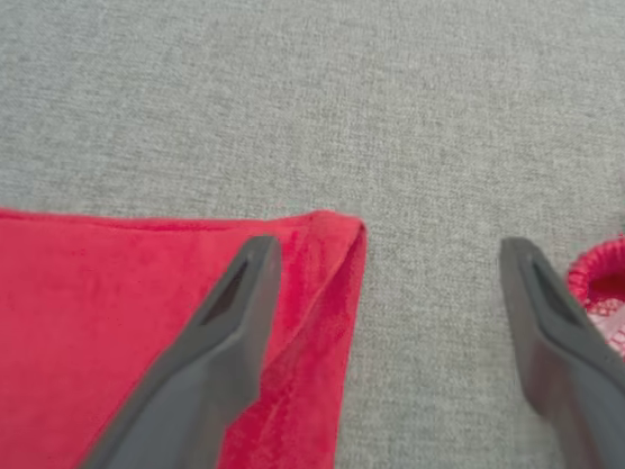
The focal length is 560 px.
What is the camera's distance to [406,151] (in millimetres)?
175

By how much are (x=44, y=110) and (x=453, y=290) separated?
0.130 meters

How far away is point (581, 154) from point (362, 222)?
0.283ft

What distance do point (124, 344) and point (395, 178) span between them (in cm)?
8.8

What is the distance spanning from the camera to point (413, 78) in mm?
194

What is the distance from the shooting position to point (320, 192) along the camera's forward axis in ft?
0.536

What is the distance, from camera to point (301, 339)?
0.454 ft

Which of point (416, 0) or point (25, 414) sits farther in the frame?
point (416, 0)

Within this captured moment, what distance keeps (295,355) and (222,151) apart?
0.066 meters

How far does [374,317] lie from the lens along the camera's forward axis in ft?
0.475

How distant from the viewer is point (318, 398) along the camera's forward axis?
0.434 feet

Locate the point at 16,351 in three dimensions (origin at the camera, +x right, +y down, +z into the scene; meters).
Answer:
(-0.066, 0.026, 0.133)

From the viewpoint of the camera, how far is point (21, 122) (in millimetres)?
168

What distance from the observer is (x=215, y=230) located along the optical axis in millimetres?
151

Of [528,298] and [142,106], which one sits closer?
[528,298]

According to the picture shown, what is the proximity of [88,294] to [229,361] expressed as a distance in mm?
70

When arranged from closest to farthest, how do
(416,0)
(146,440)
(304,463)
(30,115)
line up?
(146,440)
(304,463)
(30,115)
(416,0)

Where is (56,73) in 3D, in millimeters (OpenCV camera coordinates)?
(-79, -50, 179)

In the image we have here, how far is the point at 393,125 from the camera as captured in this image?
0.180m

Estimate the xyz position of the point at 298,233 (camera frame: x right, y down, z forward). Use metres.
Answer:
(-0.003, 0.000, 0.151)

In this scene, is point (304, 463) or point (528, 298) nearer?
point (528, 298)

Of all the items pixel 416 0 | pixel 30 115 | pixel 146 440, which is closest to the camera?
pixel 146 440

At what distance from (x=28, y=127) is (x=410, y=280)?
0.387 ft
